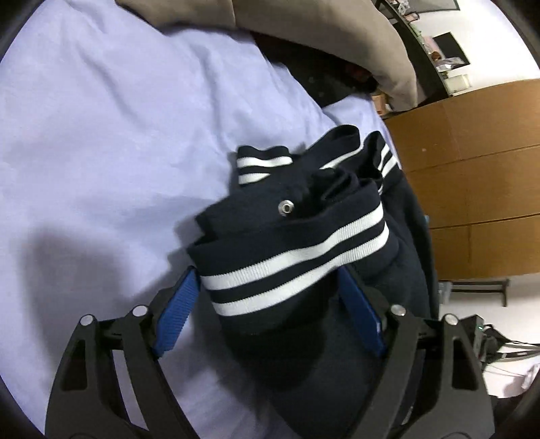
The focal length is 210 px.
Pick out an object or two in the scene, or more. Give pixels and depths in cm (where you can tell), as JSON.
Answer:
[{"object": "white-striped hem band", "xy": [293, 266]}, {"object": "pale lavender sheet", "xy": [101, 141]}, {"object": "metal snap", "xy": [286, 207], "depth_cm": 12.6}, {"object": "navy jacket", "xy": [297, 243], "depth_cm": 11.1}, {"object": "tan cushion", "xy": [321, 37]}, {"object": "wooden cabinets", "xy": [471, 176]}]

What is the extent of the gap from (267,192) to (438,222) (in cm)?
145.9

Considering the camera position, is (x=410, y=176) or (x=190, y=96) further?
(x=410, y=176)

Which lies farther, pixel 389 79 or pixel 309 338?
pixel 389 79

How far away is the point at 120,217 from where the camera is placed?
10.3 centimetres

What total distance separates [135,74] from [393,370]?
0.722ft

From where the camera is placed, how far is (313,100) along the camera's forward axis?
25.6 cm

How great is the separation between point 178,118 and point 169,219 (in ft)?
0.26

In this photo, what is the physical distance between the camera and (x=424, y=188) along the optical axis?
1.05m

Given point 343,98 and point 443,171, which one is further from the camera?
point 443,171

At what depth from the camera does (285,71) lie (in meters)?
0.22

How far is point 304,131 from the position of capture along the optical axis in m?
0.22

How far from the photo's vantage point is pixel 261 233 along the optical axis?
0.11m

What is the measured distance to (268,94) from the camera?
186 millimetres

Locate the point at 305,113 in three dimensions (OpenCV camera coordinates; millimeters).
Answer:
(44, -128, 227)

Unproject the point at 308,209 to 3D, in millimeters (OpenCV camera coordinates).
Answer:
(25, -6, 128)

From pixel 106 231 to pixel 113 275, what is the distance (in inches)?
1.09

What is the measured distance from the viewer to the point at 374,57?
19.8 cm
